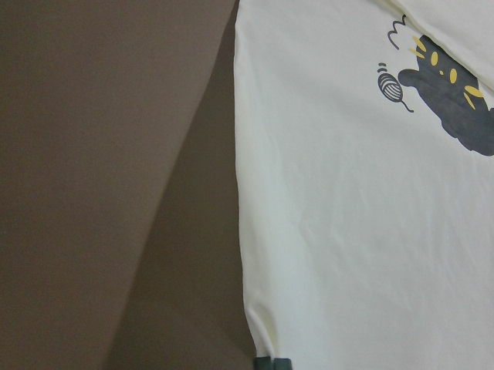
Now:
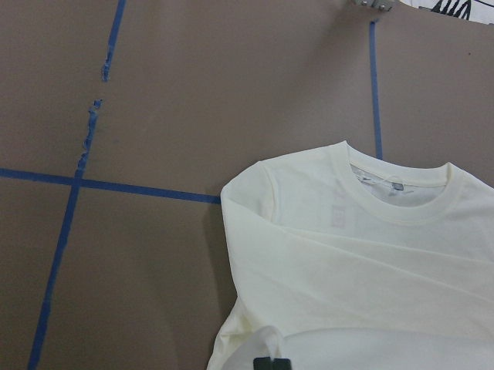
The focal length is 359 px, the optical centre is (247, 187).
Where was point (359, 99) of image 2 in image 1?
out of view
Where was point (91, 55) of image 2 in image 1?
out of view
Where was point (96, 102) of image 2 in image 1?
out of view
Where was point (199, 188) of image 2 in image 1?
out of view
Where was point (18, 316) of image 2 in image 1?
out of view
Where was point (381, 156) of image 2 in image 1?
out of view
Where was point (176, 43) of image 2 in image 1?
out of view
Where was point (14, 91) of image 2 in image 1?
out of view
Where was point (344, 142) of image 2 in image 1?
out of view
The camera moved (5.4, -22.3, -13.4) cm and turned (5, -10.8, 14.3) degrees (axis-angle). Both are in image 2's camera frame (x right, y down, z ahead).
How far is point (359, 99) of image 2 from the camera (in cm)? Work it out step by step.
Same point in image 1: out of view, so can't triangulate
Depth ≈ 55.0 cm
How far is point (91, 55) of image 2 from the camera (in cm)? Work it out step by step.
Same point in image 1: out of view, so can't triangulate
Depth ≈ 49.4 cm
